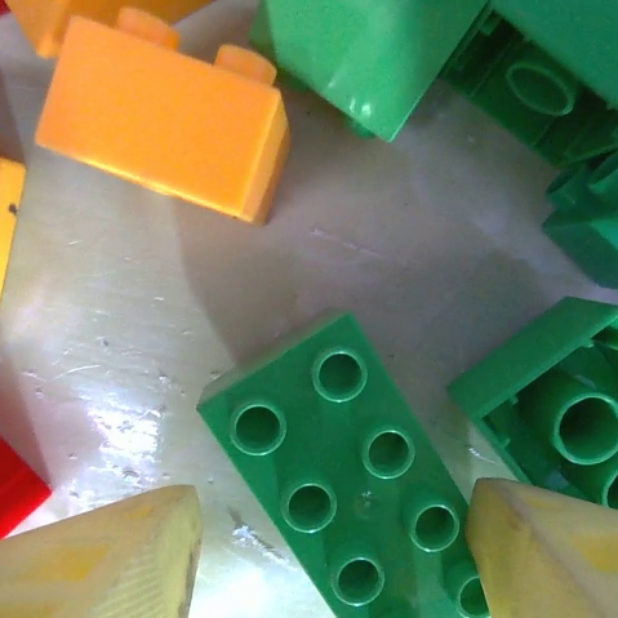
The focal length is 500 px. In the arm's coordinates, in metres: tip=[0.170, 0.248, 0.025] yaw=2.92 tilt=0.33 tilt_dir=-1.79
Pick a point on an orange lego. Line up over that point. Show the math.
Orange lego: at (191, 128)
Where the gripper would land: (338, 506)
Offset right in the picture ≈ -0.019 m
Offset up in the picture ≈ 0.065 m
Picture right, in the arm's axes = (cos(yaw), sin(yaw)) = (cos(2.92), sin(2.92)) = (-0.976, 0.220)
Picture up, in the arm's axes = (-sin(yaw), cos(yaw)) = (-0.220, -0.976)
Move = offset right × picture right + offset up × picture up = -0.019 × (-0.976, 0.220) + 0.065 × (-0.220, -0.976) = (0.004, -0.068) m
Goal = tip + move = (0.170, 0.248) + (0.004, -0.068) = (0.174, 0.180) m
Length of the move = √(0.004² + (-0.068)²) = 0.068 m
Lined up to begin with (within 0.02 m)? 0.068 ≥ 0.02, so no
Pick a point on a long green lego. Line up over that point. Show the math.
Long green lego: at (585, 76)
Where the gripper would land: (338, 506)
Offset right in the picture ≈ 0.038 m
Offset up in the picture ≈ 0.071 m
Picture right, in the arm's axes = (cos(yaw), sin(yaw)) = (cos(2.92), sin(2.92)) = (-0.976, 0.220)
Picture up, in the arm's axes = (-sin(yaw), cos(yaw)) = (-0.220, -0.976)
Move = offset right × picture right + offset up × picture up = 0.038 × (-0.976, 0.220) + 0.071 × (-0.220, -0.976) = (-0.053, -0.061) m
Goal = tip + move = (0.170, 0.248) + (-0.053, -0.061) = (0.117, 0.187) m
Length of the move = √((-0.053)² + (-0.061)²) = 0.081 m
Lined up to begin with (within 0.02 m)? 0.081 ≥ 0.02, so no
